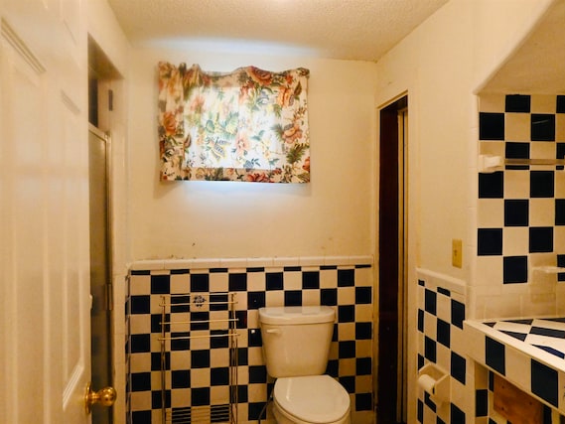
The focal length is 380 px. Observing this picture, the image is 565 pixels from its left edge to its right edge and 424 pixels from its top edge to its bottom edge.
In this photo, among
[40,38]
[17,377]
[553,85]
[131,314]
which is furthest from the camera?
[131,314]

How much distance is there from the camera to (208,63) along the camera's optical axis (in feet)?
7.08

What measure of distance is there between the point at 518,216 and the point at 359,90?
123cm

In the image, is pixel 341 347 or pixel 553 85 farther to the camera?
pixel 341 347

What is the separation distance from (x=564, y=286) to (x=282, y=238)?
135 cm

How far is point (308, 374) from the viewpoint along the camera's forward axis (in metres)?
2.05

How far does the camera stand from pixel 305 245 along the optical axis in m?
2.28

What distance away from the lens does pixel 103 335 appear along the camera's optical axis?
1851 millimetres

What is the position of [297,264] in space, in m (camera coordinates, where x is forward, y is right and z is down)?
(2.23, 0.09, 0.31)

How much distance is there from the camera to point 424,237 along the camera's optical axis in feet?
5.95

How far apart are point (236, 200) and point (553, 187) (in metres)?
1.50

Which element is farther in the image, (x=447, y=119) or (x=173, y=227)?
(x=173, y=227)

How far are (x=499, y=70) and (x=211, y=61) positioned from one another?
1.48 metres

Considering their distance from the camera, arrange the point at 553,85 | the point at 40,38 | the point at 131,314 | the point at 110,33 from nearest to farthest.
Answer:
the point at 40,38 → the point at 553,85 → the point at 110,33 → the point at 131,314

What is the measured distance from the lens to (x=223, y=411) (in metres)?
2.16

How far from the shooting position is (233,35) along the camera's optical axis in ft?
6.48

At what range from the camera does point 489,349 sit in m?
1.32

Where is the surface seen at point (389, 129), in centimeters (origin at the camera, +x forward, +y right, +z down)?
(228, 65, -50)

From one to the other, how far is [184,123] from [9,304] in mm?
1709

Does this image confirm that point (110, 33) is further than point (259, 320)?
No

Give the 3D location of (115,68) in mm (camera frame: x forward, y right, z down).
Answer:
(1802, -803, -693)

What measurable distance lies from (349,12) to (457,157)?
0.83 metres

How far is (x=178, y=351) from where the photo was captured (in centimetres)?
211
